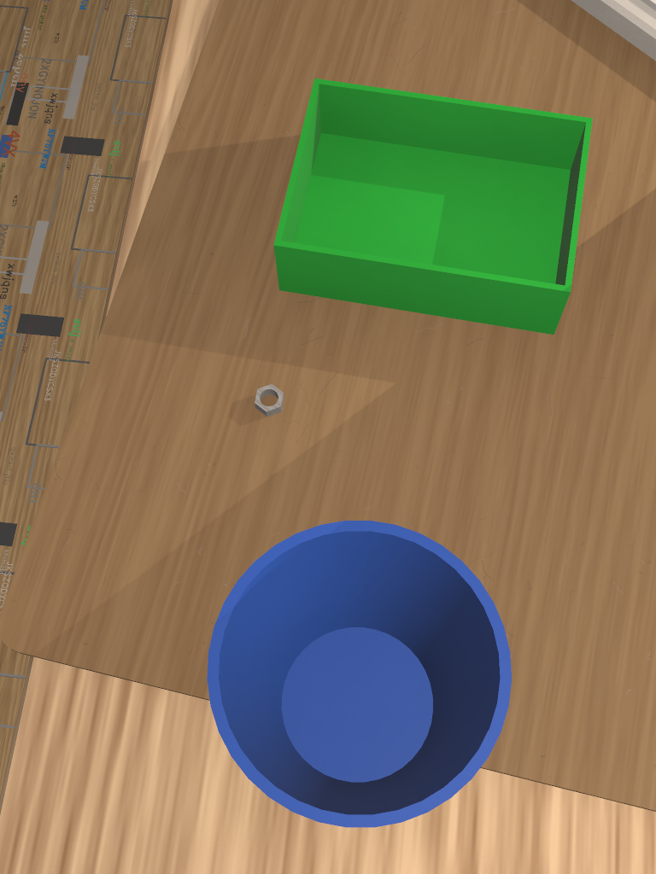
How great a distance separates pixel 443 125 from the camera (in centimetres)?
40.7

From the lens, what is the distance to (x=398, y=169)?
41.9 centimetres

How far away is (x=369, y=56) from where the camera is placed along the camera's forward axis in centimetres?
44.3

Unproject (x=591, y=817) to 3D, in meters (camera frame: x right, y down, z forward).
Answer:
(0.084, 0.121, 0.335)

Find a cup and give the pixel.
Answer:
(359,673)

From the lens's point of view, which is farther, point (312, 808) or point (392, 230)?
point (392, 230)

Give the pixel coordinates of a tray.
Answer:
(434, 206)

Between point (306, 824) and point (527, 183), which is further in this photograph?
point (527, 183)

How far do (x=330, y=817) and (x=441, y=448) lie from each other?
153 millimetres

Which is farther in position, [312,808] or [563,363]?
[563,363]

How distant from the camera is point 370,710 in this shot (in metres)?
0.342

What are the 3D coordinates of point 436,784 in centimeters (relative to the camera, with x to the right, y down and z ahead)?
(2.8, 9.0, 27.2)

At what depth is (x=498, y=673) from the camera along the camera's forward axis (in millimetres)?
274

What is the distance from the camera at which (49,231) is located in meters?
1.459

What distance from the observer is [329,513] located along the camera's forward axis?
1.216 feet

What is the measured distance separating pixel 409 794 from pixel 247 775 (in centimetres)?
4.6

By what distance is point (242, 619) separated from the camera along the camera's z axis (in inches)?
11.38

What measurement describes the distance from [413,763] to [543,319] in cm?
16.4
